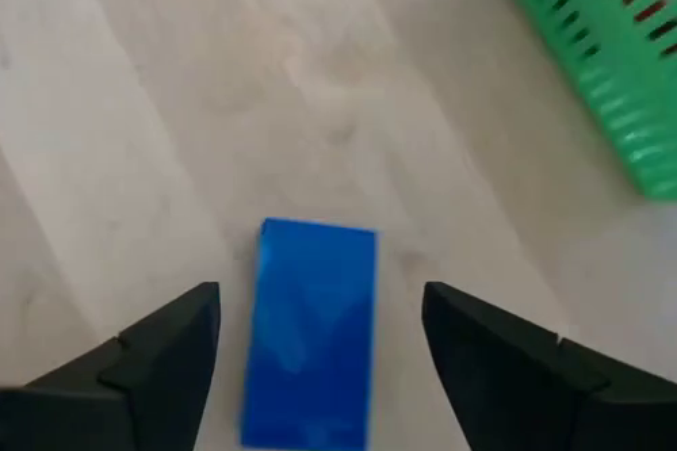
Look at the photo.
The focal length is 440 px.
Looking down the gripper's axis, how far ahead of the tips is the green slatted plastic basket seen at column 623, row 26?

about 6.5 centimetres

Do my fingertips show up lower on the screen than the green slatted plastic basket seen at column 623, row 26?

yes

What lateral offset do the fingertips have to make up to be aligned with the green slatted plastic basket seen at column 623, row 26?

10.5 centimetres to the right

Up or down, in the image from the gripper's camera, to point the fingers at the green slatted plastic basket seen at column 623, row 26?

up

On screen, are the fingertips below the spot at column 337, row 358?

no

